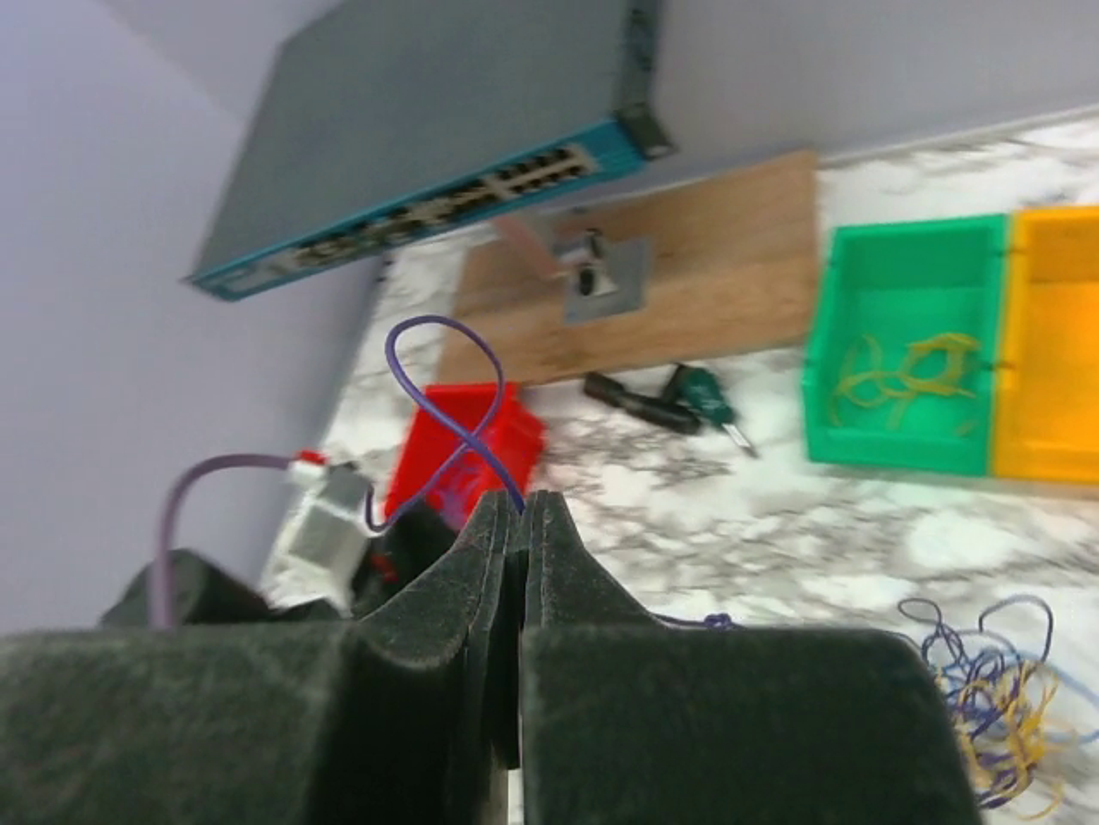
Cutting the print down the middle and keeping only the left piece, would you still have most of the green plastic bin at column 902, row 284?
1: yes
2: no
2
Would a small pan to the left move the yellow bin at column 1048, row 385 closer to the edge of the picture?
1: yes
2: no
1
